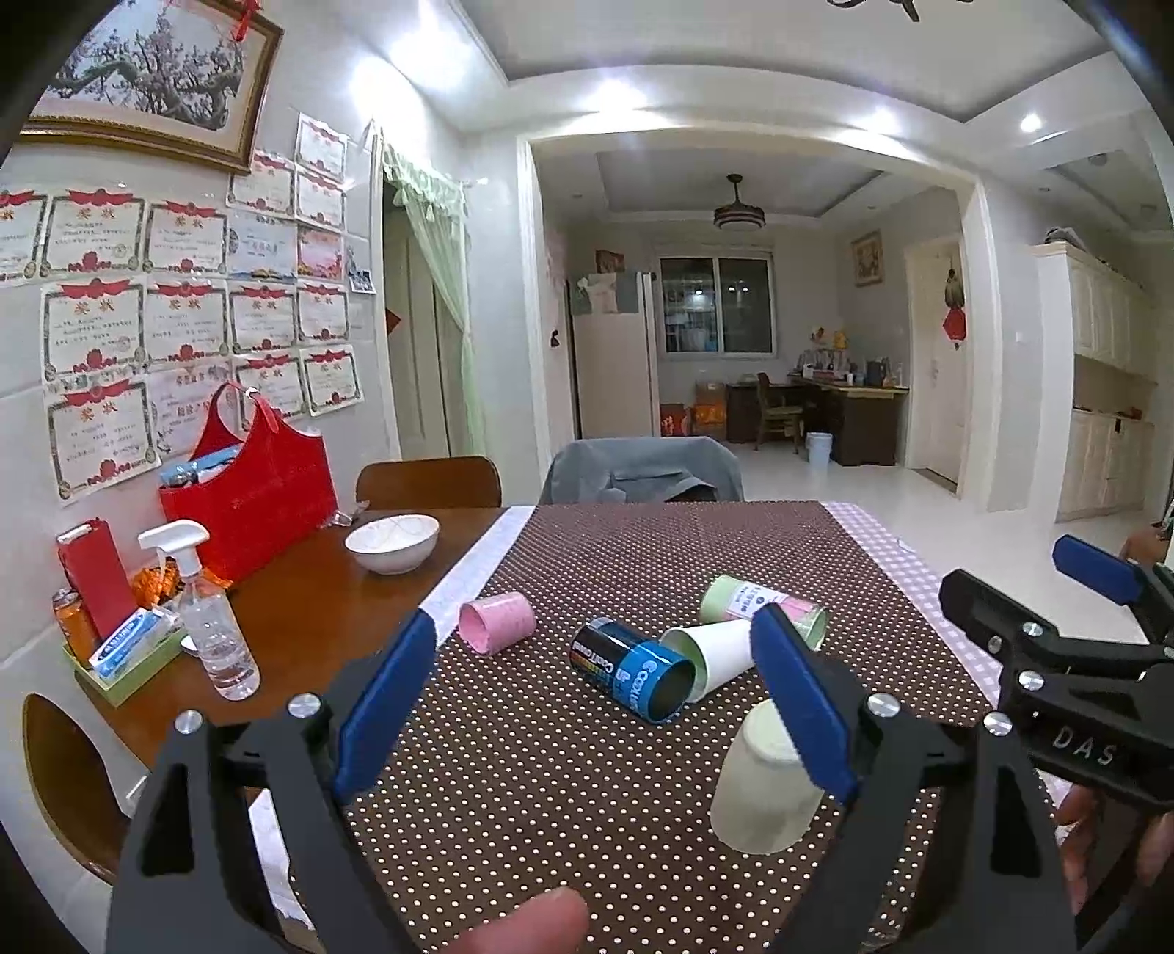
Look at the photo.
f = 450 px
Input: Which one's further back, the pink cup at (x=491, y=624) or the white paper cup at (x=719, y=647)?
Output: The pink cup.
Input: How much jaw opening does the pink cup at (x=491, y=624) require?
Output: 6.0 centimeters.
